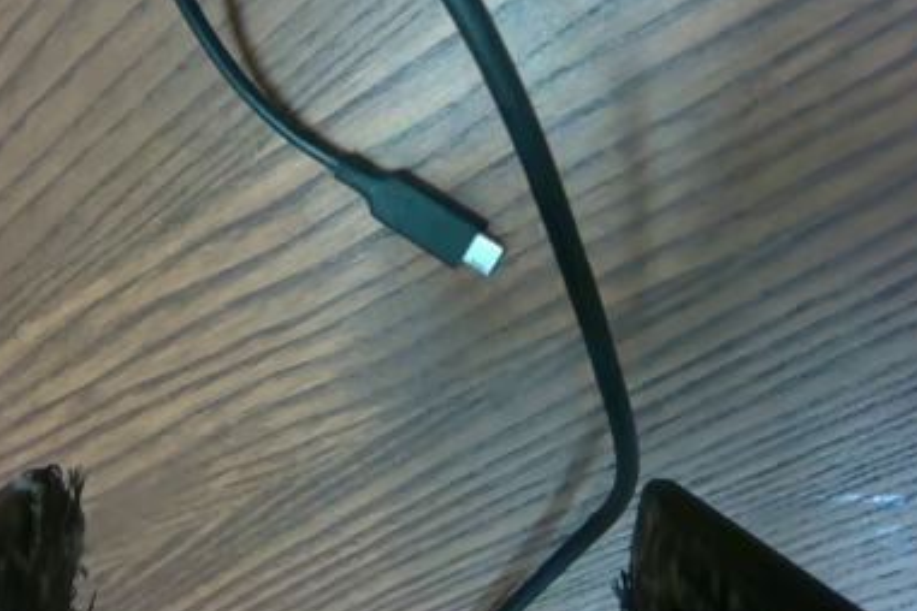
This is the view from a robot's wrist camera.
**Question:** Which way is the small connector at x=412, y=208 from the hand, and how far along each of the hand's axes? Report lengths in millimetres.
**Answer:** Right 10 mm / up 3 mm / forward 88 mm

